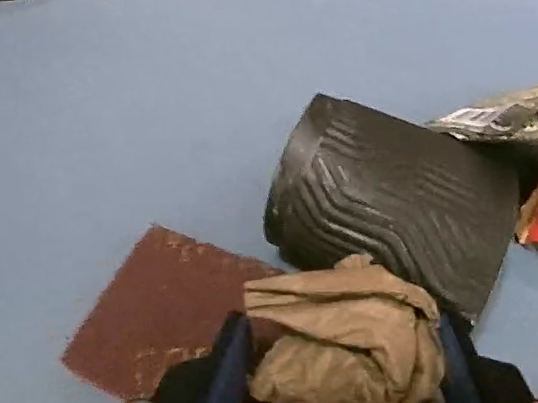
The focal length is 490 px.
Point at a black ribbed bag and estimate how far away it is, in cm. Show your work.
Pixel: (385, 203)
Edges: (279, 161), (513, 239)
Size in the image = sqrt((513 - 279)^2 + (239 - 161)^2) = 247 px
True size ≈ 7.4 cm
Depth = focal length * true size / size in the image = 490 * 7.4 / 247 = 14.7 cm
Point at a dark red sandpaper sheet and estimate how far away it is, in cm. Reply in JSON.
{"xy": [163, 306], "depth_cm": 14.7}
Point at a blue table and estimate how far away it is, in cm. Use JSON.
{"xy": [99, 114], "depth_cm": 23.1}
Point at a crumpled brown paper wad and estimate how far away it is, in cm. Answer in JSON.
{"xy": [351, 353], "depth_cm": 10.7}
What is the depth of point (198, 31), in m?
0.287
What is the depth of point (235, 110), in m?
0.238
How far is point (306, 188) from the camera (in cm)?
14.5
